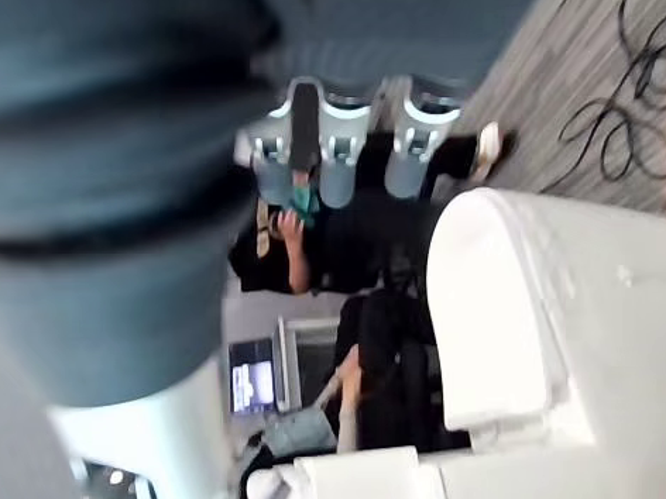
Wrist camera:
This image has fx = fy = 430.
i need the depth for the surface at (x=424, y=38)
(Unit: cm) around 6.6 cm
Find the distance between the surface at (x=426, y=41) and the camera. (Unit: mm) around 66 mm
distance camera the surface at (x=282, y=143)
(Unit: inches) around 5.4 in
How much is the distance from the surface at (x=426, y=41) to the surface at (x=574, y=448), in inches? around 27.7 in
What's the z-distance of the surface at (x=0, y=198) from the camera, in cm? around 4.9 cm
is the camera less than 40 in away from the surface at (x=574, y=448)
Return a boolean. true
